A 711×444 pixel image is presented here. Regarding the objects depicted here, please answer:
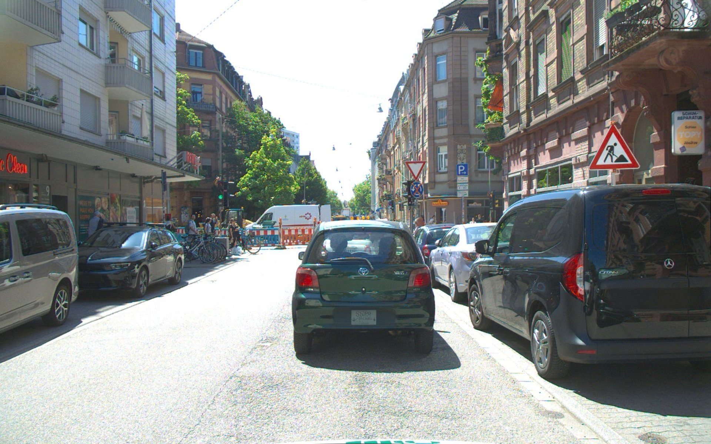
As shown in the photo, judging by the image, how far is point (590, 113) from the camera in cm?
1646

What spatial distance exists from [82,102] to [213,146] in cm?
3913

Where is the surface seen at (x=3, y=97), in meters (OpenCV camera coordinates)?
(-9.15, -2.94, 15.31)

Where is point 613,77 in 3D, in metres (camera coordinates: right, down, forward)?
(5.52, -2.96, 13.11)

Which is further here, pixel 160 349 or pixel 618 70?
pixel 618 70

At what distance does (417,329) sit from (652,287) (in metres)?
2.38

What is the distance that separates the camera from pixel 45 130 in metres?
14.9

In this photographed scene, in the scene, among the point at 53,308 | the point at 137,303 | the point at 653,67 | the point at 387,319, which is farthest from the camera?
the point at 137,303

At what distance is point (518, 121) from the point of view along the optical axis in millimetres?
23128

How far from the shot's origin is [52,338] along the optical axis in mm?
8541

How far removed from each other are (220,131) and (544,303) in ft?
198

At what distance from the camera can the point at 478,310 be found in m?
8.70

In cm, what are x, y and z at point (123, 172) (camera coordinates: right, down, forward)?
(-990, -183, 2489)

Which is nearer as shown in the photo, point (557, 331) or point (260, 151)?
point (557, 331)

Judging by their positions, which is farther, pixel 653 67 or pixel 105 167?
pixel 105 167

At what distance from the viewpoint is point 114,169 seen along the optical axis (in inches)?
929

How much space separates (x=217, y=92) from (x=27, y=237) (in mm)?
55223

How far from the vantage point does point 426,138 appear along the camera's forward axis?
162 feet

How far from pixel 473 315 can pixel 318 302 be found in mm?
3247

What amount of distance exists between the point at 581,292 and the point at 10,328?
7042mm

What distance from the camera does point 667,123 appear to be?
1132cm

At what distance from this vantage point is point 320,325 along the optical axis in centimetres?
650

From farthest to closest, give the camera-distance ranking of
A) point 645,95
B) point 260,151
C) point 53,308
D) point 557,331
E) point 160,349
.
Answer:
1. point 260,151
2. point 645,95
3. point 53,308
4. point 160,349
5. point 557,331
